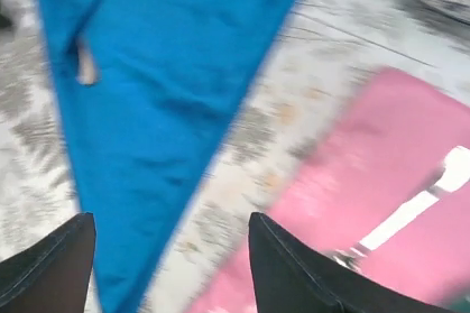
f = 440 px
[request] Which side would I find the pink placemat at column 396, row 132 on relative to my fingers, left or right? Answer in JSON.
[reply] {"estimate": "right"}
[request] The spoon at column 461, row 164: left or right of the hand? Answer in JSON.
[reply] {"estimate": "right"}
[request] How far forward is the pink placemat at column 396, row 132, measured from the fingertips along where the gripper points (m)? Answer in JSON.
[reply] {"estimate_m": 0.155}
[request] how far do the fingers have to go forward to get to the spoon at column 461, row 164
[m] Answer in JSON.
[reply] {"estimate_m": 0.128}
